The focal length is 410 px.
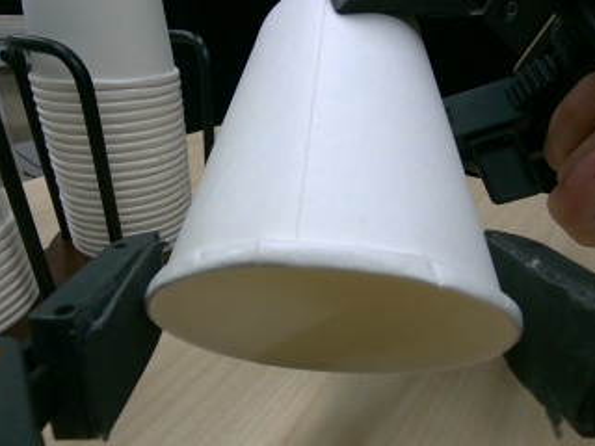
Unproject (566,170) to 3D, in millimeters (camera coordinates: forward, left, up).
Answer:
(139, -92, 18)

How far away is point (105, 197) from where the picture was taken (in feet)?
0.626

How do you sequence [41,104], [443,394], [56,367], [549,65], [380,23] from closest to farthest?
1. [56,367]
2. [380,23]
3. [549,65]
4. [443,394]
5. [41,104]

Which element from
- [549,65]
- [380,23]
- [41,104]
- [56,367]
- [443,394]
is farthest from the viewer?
[41,104]

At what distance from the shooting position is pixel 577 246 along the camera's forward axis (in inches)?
11.53

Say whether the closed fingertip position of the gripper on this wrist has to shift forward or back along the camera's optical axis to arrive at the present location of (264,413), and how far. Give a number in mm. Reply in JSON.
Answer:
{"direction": "forward", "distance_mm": 46}

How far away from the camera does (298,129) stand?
76 millimetres

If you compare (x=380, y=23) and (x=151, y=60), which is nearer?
(x=380, y=23)

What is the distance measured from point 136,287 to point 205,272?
0.023 metres

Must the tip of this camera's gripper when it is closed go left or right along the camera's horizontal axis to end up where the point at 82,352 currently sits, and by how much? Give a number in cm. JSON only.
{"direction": "left", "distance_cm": 4.1}

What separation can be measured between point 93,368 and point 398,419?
0.132 meters

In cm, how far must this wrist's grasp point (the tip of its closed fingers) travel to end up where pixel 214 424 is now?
9.0

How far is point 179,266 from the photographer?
6.8 centimetres

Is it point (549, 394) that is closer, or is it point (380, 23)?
point (549, 394)

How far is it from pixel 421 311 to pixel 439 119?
0.148ft

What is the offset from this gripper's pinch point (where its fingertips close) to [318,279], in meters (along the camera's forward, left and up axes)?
(-0.053, 0.004, -0.001)

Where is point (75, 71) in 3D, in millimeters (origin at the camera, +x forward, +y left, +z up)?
(163, 92, 62)

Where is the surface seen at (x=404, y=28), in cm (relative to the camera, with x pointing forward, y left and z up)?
(10.6, -2.8, 5.1)

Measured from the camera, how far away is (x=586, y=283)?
68 mm

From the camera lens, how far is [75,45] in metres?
0.178

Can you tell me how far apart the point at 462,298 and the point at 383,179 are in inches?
0.88

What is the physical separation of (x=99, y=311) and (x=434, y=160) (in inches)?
2.61

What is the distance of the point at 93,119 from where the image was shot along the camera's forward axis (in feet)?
0.569

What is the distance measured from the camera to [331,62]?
0.288 feet

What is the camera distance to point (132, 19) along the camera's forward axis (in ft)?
0.604

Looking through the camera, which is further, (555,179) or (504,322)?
(555,179)

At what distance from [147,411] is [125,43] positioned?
0.162 meters
